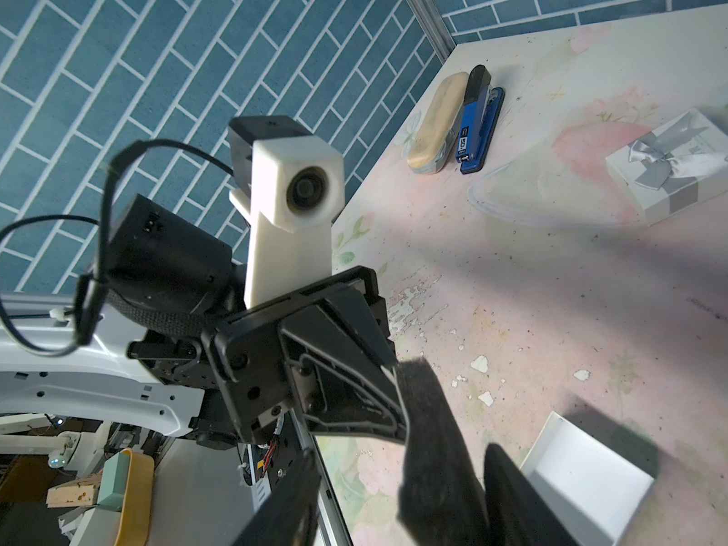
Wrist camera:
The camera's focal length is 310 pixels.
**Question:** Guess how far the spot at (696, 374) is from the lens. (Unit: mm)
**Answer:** 213 millimetres.

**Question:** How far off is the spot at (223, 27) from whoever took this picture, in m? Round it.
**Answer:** 0.56 metres.

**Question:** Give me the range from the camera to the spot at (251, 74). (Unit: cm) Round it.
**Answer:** 60 centimetres.

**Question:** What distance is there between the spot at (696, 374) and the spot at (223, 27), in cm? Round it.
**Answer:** 76 centimetres.

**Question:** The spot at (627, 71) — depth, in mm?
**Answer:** 362 millimetres.

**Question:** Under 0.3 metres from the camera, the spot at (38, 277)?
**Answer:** No.

